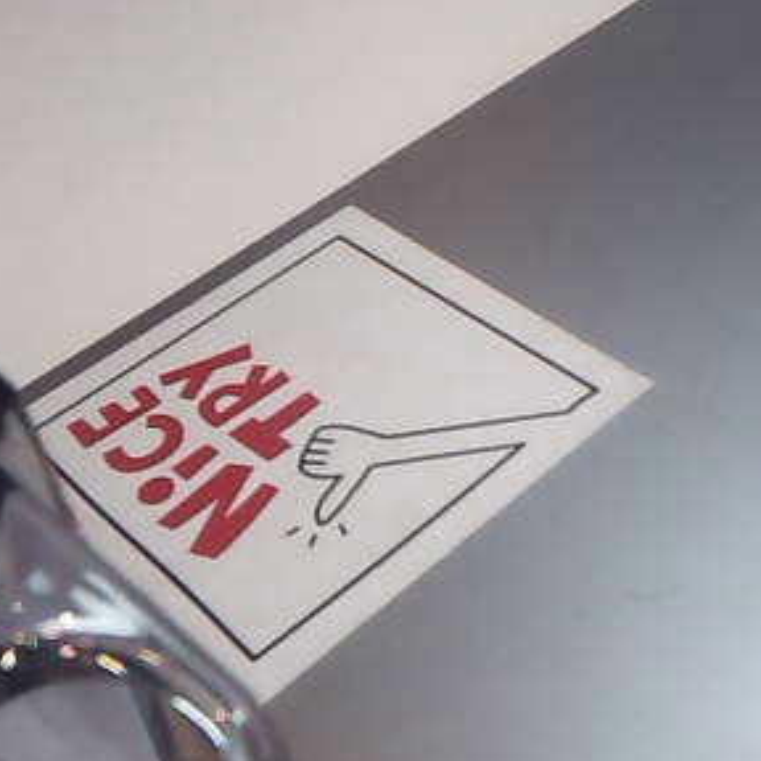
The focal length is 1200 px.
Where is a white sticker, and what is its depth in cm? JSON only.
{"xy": [328, 418], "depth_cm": 22.1}
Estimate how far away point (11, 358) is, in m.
0.28
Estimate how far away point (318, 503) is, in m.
0.21
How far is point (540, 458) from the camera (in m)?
0.21
